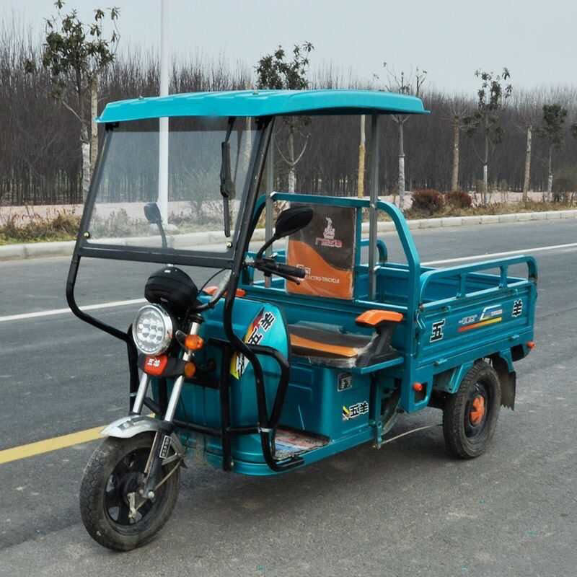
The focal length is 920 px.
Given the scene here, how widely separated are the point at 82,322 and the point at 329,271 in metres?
4.16

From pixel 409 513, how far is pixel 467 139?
1276 inches

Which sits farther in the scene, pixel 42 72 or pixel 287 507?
pixel 42 72

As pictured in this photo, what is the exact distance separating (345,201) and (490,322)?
1.15 meters

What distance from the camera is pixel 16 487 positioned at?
443 centimetres

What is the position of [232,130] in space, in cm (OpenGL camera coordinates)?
(-23, 66, -383)

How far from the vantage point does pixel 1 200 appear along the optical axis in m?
21.4

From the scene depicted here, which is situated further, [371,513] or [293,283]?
[293,283]

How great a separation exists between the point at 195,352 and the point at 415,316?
1.14 metres

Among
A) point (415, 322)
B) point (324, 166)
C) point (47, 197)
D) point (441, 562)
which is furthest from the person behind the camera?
point (324, 166)

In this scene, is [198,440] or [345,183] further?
[345,183]

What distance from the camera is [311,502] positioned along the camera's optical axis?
14.2ft

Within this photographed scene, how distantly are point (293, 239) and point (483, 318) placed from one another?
45.0 inches

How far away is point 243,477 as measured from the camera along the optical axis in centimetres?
459

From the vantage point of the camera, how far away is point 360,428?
4391 mm

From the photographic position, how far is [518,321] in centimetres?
546

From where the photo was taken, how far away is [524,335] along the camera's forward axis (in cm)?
551

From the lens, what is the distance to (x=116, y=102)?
414 centimetres

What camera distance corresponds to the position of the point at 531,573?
3.67m

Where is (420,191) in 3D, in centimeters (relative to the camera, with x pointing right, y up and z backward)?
(327, 240, -2267)

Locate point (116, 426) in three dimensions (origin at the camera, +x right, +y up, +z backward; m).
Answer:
(-0.68, -0.55, -3.64)

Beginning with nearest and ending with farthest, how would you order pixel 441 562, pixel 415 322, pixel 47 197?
1. pixel 441 562
2. pixel 415 322
3. pixel 47 197

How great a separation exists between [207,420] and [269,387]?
327 millimetres
